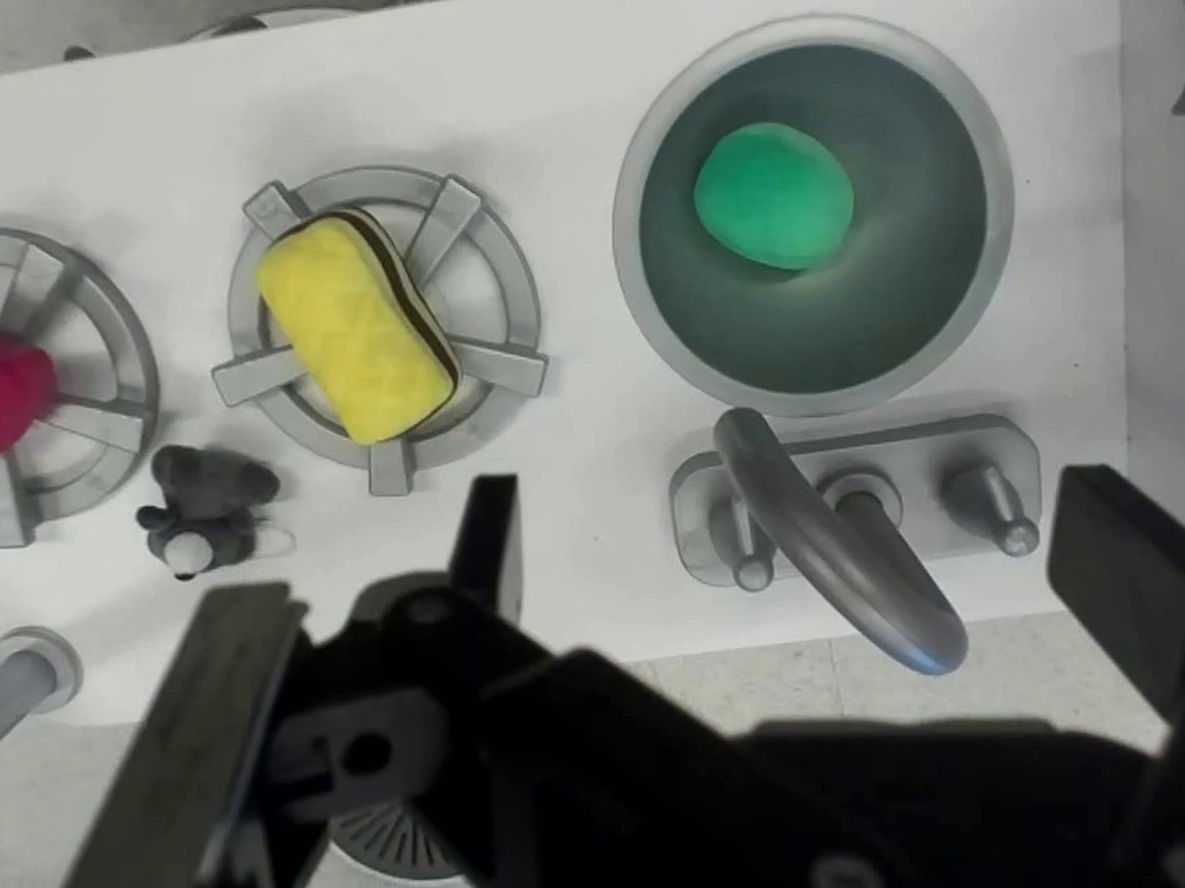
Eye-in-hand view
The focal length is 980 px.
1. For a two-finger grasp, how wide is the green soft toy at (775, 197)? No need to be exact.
The estimated width of the green soft toy at (775, 197) is 7 cm.
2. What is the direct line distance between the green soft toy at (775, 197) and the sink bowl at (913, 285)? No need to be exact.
The green soft toy at (775, 197) and the sink bowl at (913, 285) are 7 cm apart.
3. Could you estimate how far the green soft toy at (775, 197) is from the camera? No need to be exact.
From the lens, the green soft toy at (775, 197) is about 41 cm away.
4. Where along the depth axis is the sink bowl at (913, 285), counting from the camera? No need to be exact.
As far as I can tell, the sink bowl at (913, 285) is 42 cm from the camera.
